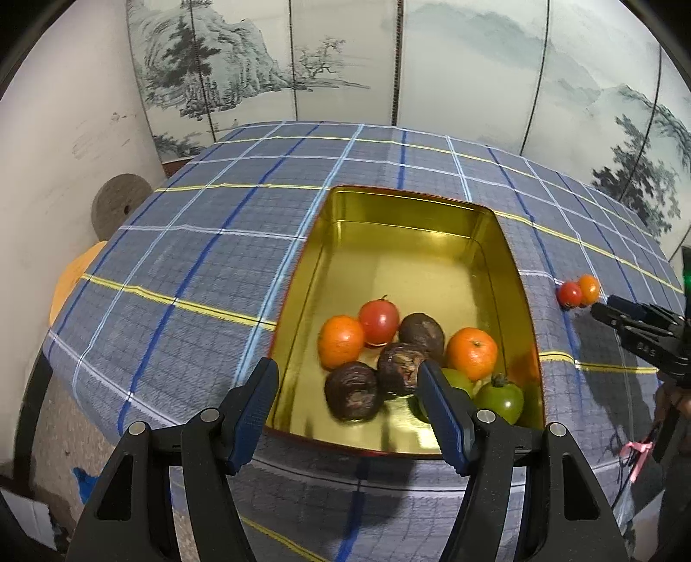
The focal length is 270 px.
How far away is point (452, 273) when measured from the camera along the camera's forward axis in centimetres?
24.9

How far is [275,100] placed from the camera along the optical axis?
93.8 centimetres

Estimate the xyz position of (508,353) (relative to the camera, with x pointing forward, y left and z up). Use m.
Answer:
(0.183, -0.132, -0.050)

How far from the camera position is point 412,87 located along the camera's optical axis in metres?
0.670

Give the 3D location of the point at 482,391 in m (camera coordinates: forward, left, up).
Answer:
(0.154, -0.092, -0.067)

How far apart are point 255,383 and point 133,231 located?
39.5 centimetres

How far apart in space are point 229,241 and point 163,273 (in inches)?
3.54

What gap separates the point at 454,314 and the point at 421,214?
11.6 centimetres

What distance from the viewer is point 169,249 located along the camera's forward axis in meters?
0.276

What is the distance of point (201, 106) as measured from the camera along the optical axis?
958 mm

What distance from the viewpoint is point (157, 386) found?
17.4 centimetres

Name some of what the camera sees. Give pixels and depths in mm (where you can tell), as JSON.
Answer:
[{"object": "gold tin", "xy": [402, 221], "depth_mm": 282}, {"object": "table", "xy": [207, 242], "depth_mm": 281}, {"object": "red tomato", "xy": [379, 319], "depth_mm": 186}, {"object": "green tomato", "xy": [501, 400], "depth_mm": 140}, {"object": "round grey disc", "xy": [118, 206]}]

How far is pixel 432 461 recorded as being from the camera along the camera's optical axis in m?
0.145

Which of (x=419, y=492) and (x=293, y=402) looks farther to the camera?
(x=293, y=402)

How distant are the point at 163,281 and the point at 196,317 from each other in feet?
0.254

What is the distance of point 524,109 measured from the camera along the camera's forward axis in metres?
0.594

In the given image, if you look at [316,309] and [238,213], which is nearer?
[316,309]

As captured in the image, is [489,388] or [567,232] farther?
[567,232]
